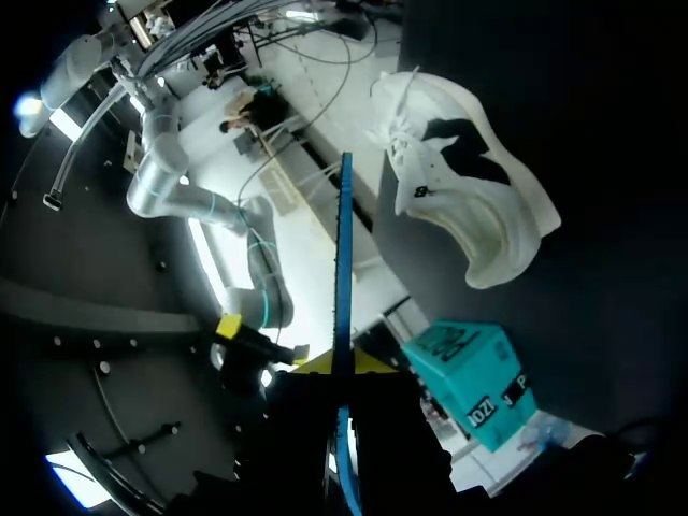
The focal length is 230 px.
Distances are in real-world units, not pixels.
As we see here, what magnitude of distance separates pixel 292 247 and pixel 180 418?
2.848 meters

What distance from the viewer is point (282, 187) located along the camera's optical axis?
3.580 meters

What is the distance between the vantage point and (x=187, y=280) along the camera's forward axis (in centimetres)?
294.5

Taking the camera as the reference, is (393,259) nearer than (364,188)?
Yes

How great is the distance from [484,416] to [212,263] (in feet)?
12.264

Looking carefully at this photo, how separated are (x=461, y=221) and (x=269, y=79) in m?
4.705

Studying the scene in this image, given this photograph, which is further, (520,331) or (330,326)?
(330,326)

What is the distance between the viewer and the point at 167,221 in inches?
125.47

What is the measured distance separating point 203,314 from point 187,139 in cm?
399.8

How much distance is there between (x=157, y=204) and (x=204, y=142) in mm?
4876

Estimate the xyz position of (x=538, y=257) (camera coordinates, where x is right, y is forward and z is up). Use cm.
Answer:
(24.6, 21.2, 0.8)

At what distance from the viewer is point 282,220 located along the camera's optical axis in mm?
3481

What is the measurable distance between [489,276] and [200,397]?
127.88 inches

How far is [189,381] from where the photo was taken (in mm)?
2123

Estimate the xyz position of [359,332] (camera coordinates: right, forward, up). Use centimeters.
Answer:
(18.5, 276.2, -86.7)

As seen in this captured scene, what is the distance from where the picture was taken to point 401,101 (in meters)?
0.199

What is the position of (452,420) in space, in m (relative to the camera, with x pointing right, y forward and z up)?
(1.581, 2.486, -2.320)

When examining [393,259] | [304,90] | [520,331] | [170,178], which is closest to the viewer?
[520,331]

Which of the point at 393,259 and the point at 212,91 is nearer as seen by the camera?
the point at 393,259

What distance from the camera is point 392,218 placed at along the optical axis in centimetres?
60.7

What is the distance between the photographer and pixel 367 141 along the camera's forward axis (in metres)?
1.999

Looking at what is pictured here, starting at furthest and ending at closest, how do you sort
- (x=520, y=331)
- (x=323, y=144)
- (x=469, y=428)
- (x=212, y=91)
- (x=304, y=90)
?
1. (x=212, y=91)
2. (x=323, y=144)
3. (x=304, y=90)
4. (x=469, y=428)
5. (x=520, y=331)

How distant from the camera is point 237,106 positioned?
2918 millimetres
